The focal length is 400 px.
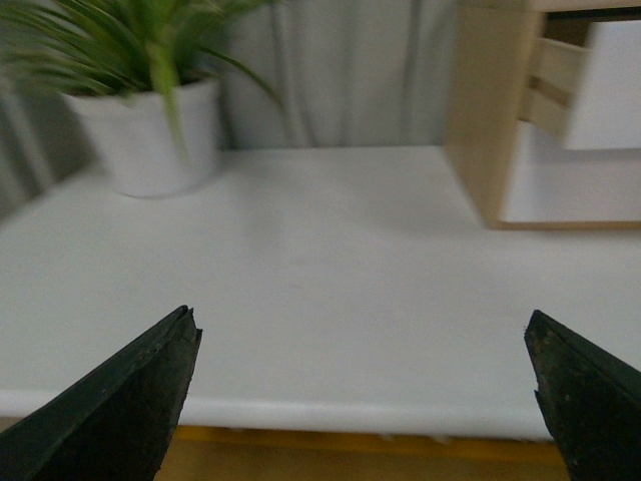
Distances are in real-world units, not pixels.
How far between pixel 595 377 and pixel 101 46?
0.493 m

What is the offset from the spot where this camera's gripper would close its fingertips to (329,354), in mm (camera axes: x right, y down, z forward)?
(-4, 59, 183)

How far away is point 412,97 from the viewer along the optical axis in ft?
1.967

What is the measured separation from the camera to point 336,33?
1.814 ft

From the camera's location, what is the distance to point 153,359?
7.8 centimetres

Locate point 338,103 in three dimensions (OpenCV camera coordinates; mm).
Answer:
(27, -219, 614)

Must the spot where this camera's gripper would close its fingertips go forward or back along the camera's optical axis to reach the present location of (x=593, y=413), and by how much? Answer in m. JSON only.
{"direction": "back", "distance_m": 0.025}

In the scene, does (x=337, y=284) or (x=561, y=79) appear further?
(x=337, y=284)

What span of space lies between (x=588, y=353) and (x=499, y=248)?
12.84 inches

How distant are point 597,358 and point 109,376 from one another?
0.309 feet

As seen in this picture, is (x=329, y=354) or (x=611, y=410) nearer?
(x=611, y=410)

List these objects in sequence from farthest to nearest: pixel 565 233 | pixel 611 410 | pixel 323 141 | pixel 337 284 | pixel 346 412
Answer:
pixel 323 141 > pixel 565 233 > pixel 337 284 > pixel 346 412 > pixel 611 410

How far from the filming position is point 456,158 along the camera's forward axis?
0.537 metres

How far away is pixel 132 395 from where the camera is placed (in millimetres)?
72

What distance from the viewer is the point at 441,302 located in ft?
1.067

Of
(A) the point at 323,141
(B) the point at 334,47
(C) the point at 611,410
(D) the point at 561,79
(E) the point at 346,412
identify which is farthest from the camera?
(A) the point at 323,141

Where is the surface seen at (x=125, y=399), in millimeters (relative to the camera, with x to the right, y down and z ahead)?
(-34, 27, 70)

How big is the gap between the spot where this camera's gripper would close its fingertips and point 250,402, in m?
0.183

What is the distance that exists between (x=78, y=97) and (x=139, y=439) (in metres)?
0.471

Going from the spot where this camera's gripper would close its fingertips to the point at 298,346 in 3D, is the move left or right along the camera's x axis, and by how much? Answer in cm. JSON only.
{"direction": "left", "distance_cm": 2.6}

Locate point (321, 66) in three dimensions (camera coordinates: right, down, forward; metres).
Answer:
(0.001, -0.262, 0.582)

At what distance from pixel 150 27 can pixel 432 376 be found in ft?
1.376

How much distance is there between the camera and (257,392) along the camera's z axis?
0.261 metres

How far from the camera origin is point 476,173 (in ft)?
1.445

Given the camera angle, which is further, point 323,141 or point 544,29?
point 323,141

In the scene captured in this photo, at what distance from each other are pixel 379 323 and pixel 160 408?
0.790ft

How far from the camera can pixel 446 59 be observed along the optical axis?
56.0 cm
